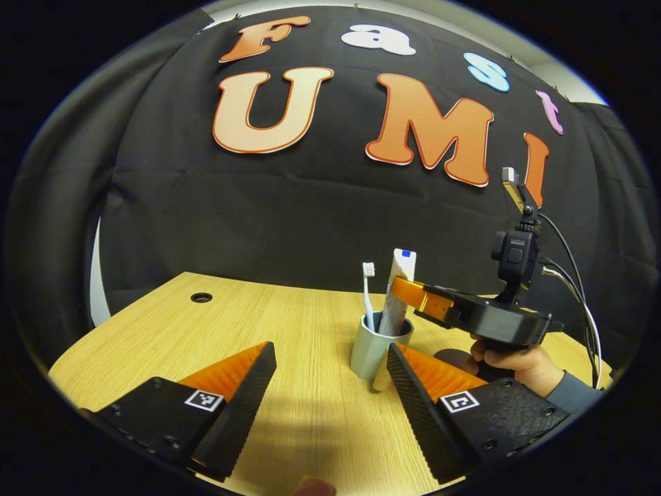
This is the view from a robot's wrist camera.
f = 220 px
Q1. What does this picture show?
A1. A fisheye view past two gripper jaws shows a cup holding a toothbrush and a toothpaste tube on a wooden table, with a hand holding another gripper device at the right and large letters on a black curtain behind.

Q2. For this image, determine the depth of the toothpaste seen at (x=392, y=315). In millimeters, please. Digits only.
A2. 270

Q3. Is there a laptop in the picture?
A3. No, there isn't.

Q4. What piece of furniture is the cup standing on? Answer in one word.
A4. Table

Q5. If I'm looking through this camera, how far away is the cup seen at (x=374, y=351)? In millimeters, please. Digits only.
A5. 276

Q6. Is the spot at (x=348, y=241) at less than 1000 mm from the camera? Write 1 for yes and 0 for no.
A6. 1

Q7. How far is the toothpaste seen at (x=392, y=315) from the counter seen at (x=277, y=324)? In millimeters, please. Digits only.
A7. 271

